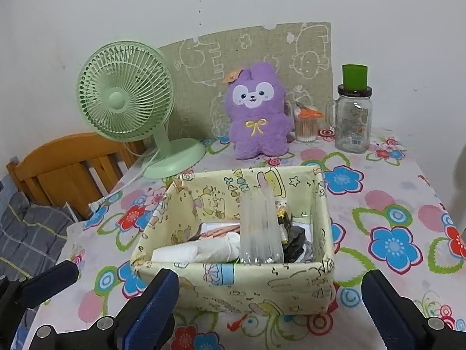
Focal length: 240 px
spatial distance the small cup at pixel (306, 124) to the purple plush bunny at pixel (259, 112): 11.6 centimetres
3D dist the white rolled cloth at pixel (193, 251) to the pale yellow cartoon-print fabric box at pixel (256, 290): 6.8 centimetres
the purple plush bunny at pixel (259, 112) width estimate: 12.6 centimetres
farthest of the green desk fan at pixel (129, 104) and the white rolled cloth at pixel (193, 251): the green desk fan
